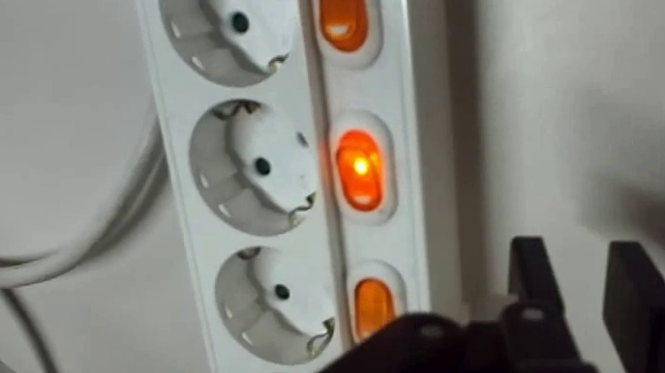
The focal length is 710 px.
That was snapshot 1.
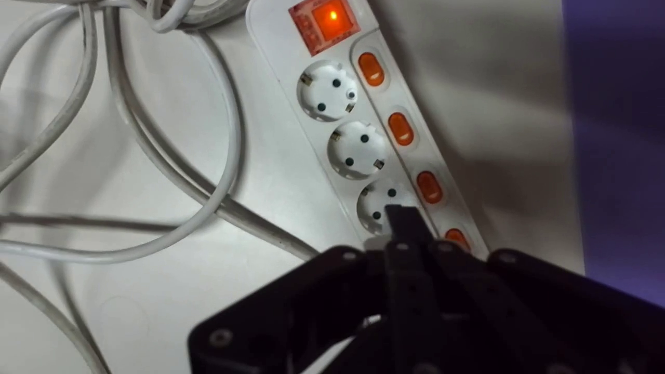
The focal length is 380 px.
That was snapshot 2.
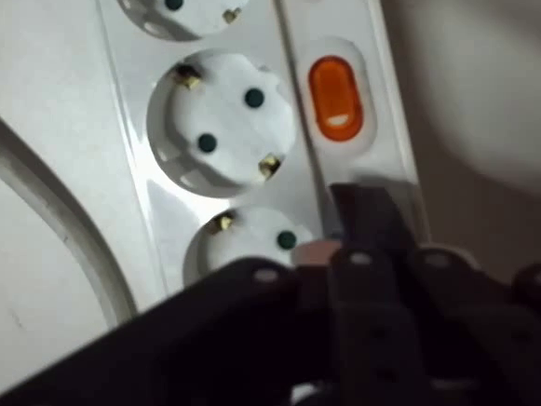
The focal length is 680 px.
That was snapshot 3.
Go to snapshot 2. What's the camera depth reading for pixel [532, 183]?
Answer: Around 27.6 centimeters.
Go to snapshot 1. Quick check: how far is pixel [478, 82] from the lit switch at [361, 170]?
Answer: Straight line: 4.7 centimeters.
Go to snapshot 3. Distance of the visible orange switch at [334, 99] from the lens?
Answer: Estimated at 17.8 centimeters.
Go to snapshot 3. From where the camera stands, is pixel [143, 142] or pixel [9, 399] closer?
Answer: Pretty sure it's pixel [9, 399].
